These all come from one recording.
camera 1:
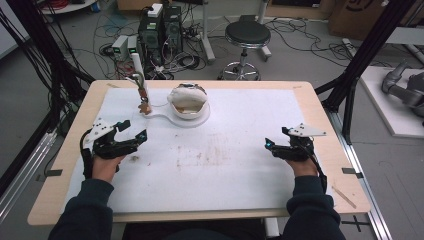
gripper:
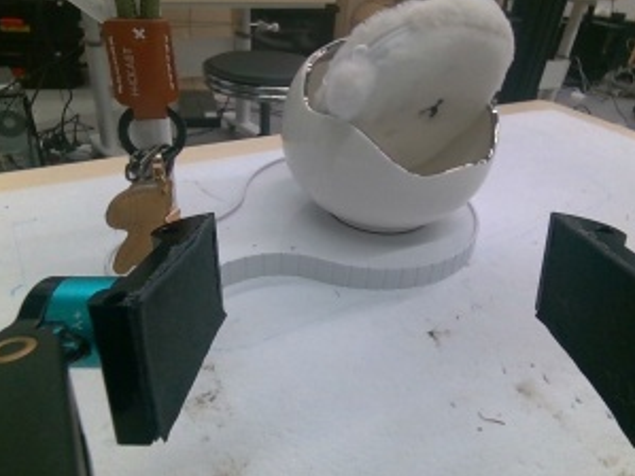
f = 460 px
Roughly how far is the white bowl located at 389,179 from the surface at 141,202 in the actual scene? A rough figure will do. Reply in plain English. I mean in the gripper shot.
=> About 0.13m.
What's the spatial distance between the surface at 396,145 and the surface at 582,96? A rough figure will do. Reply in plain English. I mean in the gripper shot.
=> Around 3.53m, point to point.
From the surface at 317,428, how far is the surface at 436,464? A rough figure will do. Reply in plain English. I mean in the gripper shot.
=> Looks like 0.05m.
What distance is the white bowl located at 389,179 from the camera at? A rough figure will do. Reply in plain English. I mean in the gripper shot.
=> It's roughly 0.25m from the lens.
